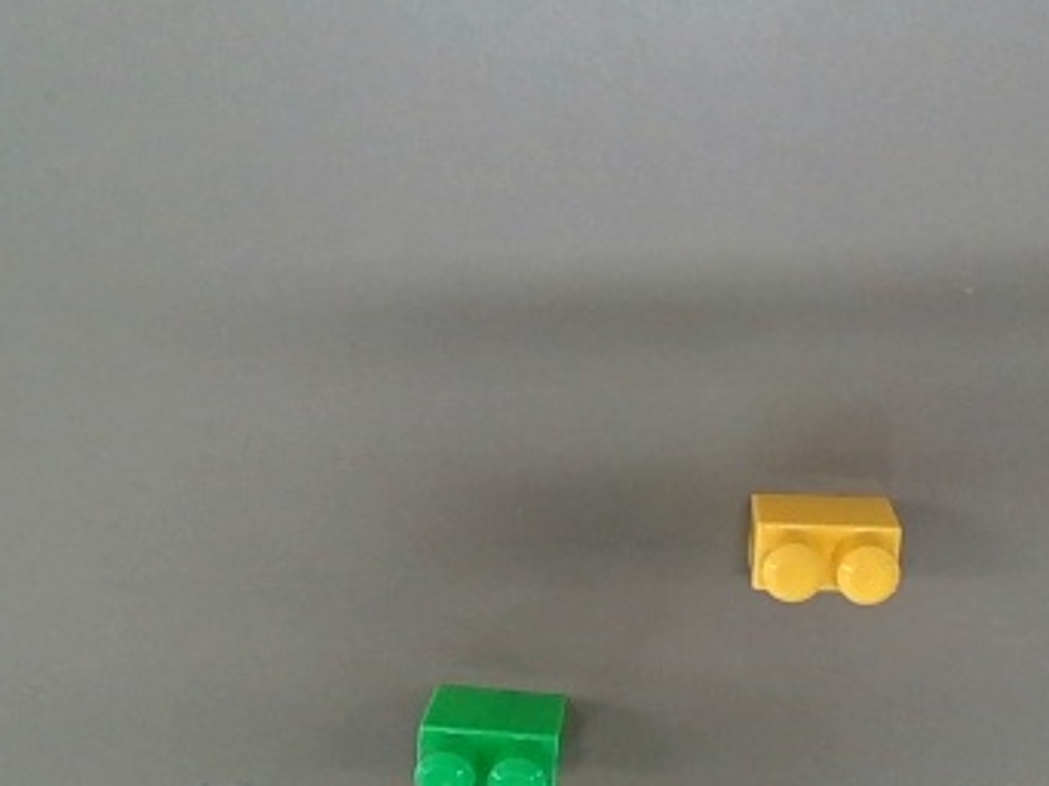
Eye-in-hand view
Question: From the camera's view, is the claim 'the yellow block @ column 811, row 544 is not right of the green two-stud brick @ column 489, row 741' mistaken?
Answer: yes

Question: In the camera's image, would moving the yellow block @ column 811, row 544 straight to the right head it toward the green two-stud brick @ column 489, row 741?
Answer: no

